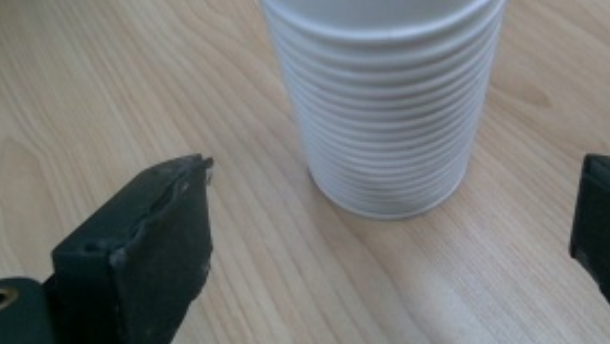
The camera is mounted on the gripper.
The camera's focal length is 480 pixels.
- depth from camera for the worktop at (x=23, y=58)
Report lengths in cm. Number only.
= 28
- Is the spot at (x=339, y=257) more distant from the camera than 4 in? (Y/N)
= Y.
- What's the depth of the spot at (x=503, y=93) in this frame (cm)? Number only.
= 22
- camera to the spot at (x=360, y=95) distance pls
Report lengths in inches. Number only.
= 5
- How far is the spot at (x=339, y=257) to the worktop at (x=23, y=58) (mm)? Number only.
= 220
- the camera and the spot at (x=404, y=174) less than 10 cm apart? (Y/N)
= N.
